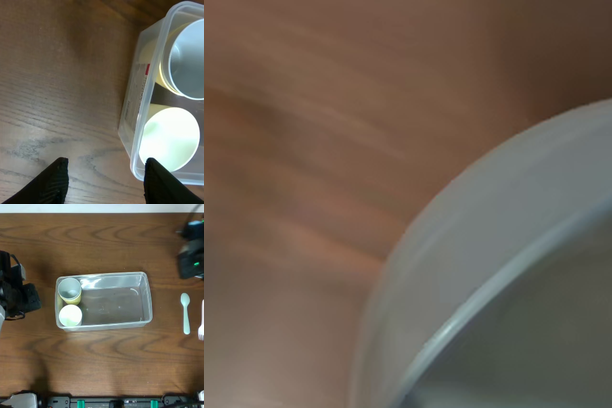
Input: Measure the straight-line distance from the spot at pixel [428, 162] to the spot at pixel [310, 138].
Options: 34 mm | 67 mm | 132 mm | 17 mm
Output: 67 mm
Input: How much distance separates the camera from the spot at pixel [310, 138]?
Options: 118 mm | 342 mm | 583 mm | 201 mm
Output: 342 mm
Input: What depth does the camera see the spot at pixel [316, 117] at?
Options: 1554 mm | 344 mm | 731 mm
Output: 344 mm
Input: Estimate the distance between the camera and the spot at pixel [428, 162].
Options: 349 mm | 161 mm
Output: 349 mm
